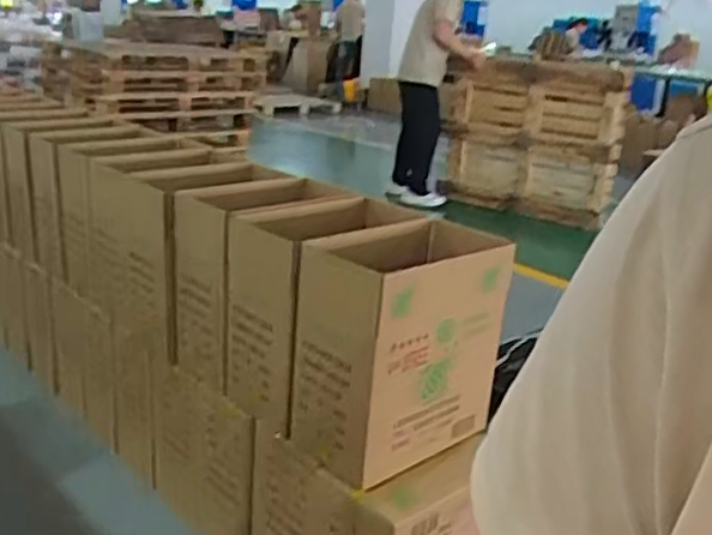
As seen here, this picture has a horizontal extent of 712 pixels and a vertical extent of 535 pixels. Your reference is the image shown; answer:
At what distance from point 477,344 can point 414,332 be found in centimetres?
18.7

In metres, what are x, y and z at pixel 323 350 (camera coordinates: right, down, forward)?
(-0.056, 0.141, 1.282)

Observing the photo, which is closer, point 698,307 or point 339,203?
point 698,307

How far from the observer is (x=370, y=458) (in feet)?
4.09

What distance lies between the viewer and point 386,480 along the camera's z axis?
1.28 m

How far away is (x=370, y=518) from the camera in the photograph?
1252mm

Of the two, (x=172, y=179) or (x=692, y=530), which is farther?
(x=172, y=179)

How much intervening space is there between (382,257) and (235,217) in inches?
10.71

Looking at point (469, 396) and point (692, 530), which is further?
point (469, 396)

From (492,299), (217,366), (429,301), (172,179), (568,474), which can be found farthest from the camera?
(172,179)

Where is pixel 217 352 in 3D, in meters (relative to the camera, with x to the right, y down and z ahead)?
(-0.271, 0.165, 1.483)

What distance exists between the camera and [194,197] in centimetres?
145.4

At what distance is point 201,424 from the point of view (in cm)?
153.7

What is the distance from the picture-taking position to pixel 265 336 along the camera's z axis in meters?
1.35

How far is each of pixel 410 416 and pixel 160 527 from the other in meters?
0.84

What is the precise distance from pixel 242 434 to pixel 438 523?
42.5 centimetres

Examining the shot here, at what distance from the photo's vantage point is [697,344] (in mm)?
227

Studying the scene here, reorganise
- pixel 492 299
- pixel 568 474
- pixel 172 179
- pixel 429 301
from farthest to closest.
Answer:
pixel 172 179 → pixel 492 299 → pixel 429 301 → pixel 568 474

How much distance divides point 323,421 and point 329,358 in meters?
0.11

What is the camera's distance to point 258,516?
4.876 feet

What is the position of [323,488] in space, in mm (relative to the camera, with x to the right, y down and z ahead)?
(-58, 388, 1332)

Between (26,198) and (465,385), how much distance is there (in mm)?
1429

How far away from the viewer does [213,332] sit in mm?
1464
